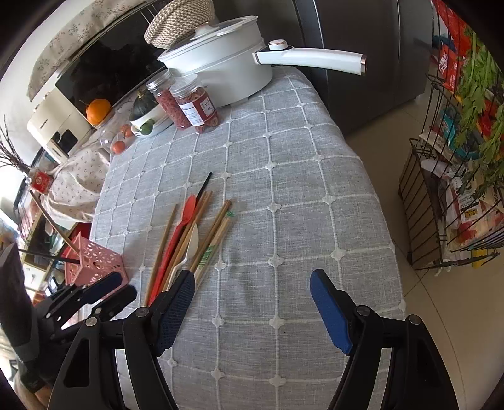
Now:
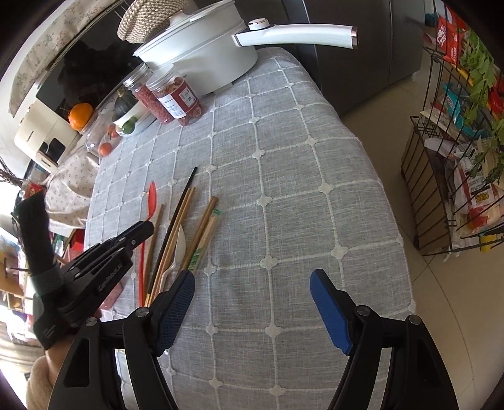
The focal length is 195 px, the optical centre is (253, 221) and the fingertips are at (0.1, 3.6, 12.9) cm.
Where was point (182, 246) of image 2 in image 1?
[195, 243]
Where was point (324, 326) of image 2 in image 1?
[324, 324]
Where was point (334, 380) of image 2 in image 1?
[332, 370]
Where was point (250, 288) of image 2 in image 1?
[257, 283]
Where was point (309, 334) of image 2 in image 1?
[310, 327]
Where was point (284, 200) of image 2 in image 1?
[292, 207]
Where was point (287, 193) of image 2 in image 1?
[295, 202]
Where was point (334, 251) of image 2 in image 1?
[334, 253]
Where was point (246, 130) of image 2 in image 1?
[259, 143]
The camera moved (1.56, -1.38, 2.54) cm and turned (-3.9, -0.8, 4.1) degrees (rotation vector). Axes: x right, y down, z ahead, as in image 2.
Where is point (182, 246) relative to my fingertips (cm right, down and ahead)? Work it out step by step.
Same point in image 1: (195, 243)
Lens distortion: small
Without the rotation = (195, 243) rotated by (3.9, 0.8, -4.1) degrees = (200, 234)
Shift in x = 200 - 182 = 18 px
Pixels from centre = 200 - 253 = -53 px
Depth = (focal length · move right - pixels from centre · move ahead) / shift = (195 · 1.56 - (-53) · 2.54) / 18 = (304.2 - (-134.62)) / 18 = 438.82 / 18 = 24.4 cm
Right of the camera ≈ -9.4 cm
Down from the camera ≈ 3.3 cm
Offset = (right, down, depth) - fingertips = (-9.4, 3.3, 24.4) - (0.1, 3.6, 12.9) = (-9.5, -0.3, 11.5) cm
Between the fingers? no
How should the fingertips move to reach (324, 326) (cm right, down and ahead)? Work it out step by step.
Same point in image 1: (324, 324)
Lens distortion: too large to triangulate
Estimated depth ≈ 15.2 cm
Right of the camera ≈ 6.5 cm
Down from the camera ≈ 9.7 cm
Offset = (right, down, depth) - fingertips = (6.5, 9.7, 15.2) - (0.1, 3.6, 12.9) = (6.4, 6.1, 2.3) cm
Between the fingers? no
